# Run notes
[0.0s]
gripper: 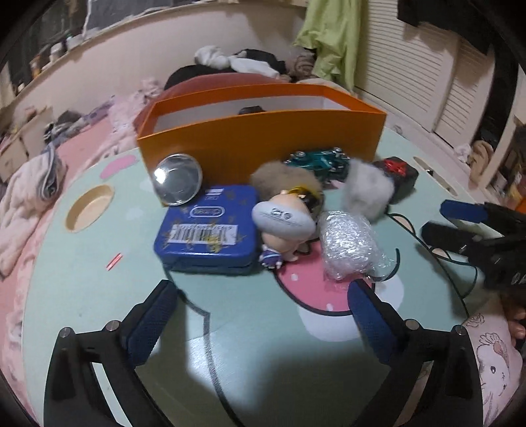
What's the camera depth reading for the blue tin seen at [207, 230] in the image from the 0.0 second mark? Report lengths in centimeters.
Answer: 12.2 cm
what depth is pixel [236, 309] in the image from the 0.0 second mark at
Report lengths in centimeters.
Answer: 11.1 cm
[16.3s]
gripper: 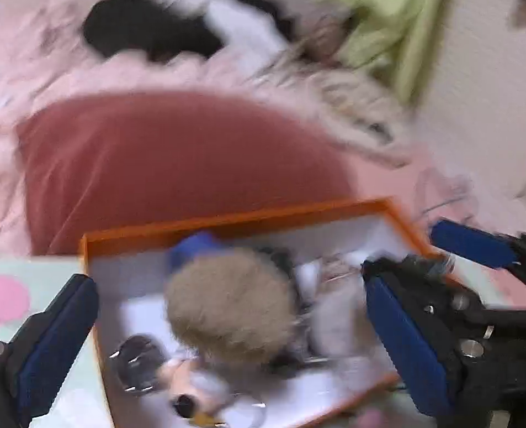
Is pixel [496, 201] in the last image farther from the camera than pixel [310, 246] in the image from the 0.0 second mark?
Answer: Yes
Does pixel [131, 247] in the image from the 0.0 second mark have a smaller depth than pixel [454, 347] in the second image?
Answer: No
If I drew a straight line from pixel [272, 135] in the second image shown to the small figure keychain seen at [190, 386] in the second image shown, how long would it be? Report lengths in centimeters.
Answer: 22.6 cm
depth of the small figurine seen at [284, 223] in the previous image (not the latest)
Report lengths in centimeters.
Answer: 11.0 cm
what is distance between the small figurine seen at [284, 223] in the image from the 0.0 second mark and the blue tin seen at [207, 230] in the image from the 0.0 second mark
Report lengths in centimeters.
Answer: 4.8 cm
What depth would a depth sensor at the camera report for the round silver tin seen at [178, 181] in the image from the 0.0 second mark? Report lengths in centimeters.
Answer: 13.0 cm
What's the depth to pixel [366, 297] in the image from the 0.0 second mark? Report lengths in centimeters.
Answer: 8.5 cm
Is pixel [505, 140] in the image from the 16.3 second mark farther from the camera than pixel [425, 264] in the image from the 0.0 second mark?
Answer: Yes
